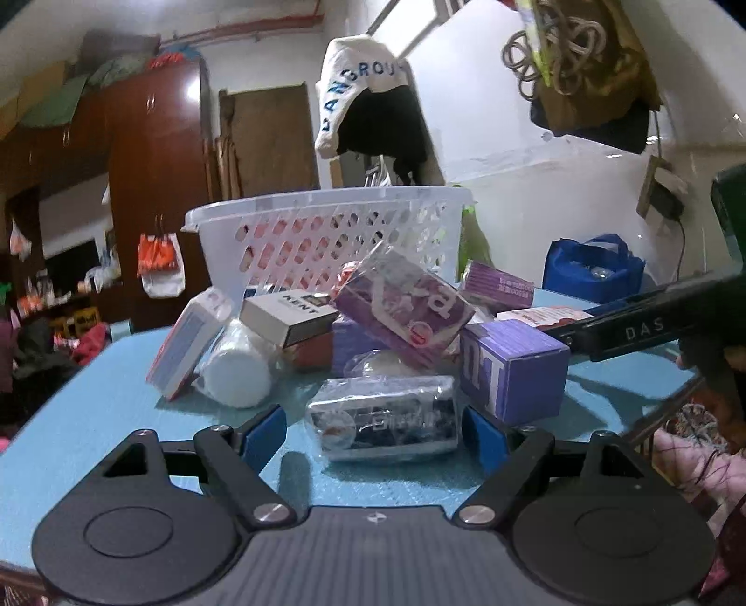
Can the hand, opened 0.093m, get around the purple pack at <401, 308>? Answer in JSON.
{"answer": true}
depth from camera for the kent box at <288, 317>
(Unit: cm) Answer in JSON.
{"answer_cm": 20.2}
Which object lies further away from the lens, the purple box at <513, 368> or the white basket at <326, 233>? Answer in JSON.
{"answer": "white basket"}
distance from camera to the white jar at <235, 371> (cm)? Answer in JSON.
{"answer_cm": 19.0}
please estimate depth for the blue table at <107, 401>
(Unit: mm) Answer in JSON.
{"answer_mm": 211}
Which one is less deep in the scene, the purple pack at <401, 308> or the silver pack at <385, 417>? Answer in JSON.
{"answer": "silver pack"}
